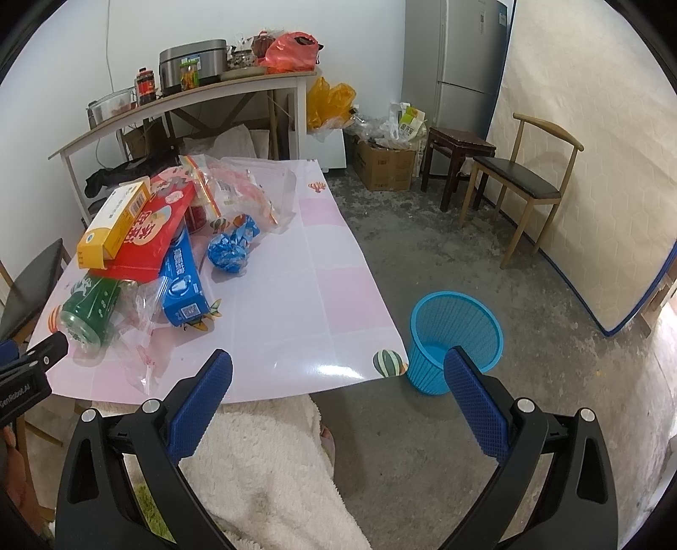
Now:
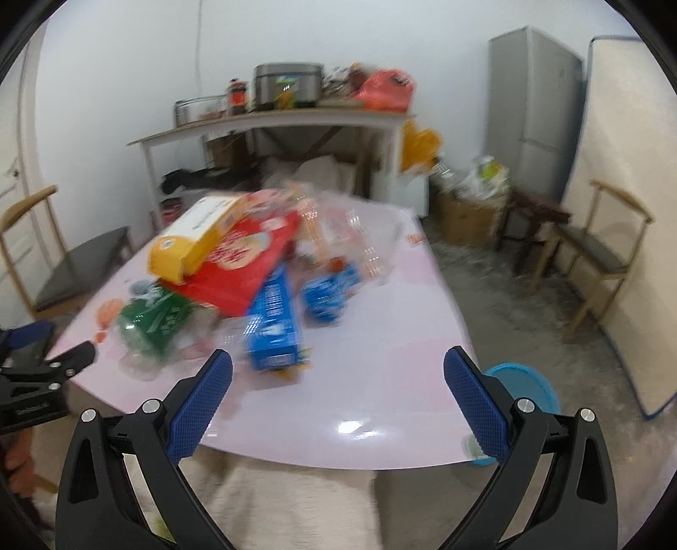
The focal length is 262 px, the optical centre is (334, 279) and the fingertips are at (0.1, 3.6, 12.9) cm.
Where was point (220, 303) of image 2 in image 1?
[136, 275]
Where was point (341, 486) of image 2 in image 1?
[273, 422]
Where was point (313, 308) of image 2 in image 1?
[218, 262]
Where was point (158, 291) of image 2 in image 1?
[89, 281]
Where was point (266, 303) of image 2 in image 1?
[173, 265]
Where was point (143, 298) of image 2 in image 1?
[78, 290]
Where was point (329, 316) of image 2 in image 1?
[234, 267]
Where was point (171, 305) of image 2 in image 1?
[102, 290]
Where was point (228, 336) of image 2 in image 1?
[145, 301]
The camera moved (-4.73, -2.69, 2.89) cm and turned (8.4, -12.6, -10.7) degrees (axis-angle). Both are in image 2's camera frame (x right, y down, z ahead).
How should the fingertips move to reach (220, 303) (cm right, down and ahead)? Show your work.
In image 1: (136, 275)
Lens distortion: too large to triangulate
Estimated depth ≈ 24.4 cm
Right of the camera ≈ -11.4 cm
Down from the camera ≈ 2.4 cm
From the fingertips = (right, down, depth) - fingertips = (-11.4, 2.4, 24.4) - (0.1, 3.6, 12.9) = (-11.5, -1.2, 11.5) cm
If I closed now, would that point be between the fingertips? no
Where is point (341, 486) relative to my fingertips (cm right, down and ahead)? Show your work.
In image 1: (273, 422)
Lens distortion: too large to triangulate
Estimated depth ≈ 17.6 cm
Right of the camera ≈ 0.6 cm
Down from the camera ≈ 18.2 cm
From the fingertips = (right, down, depth) - fingertips = (0.6, 18.2, 17.6) - (0.1, 3.6, 12.9) = (0.5, 14.6, 4.7) cm
If I closed now, would that point be between the fingertips? no
